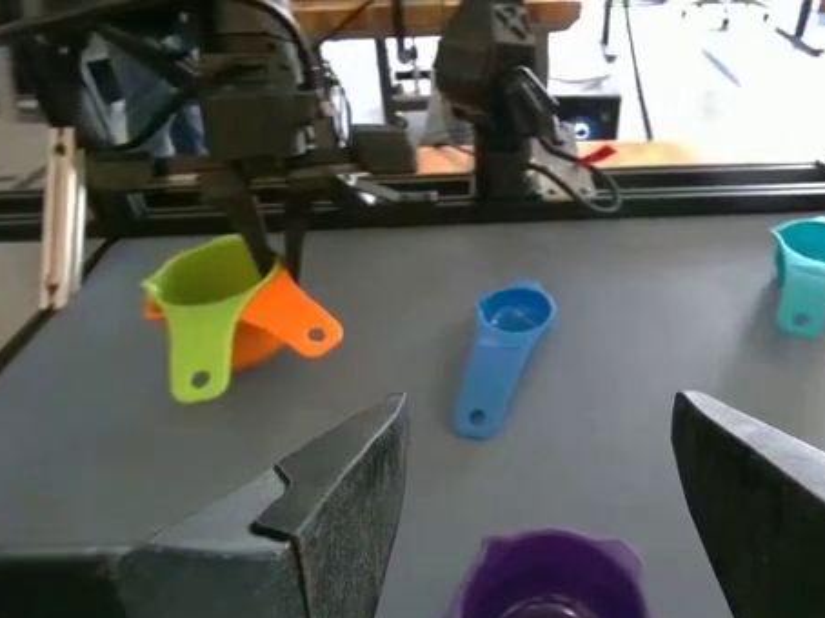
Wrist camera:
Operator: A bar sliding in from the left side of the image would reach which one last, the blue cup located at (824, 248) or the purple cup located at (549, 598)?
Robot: The blue cup
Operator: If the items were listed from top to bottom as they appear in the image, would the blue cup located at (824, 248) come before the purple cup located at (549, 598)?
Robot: Yes
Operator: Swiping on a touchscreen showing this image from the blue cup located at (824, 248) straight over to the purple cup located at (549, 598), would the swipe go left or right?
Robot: Left
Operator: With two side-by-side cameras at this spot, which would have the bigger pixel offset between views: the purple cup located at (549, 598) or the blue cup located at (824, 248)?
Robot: The purple cup
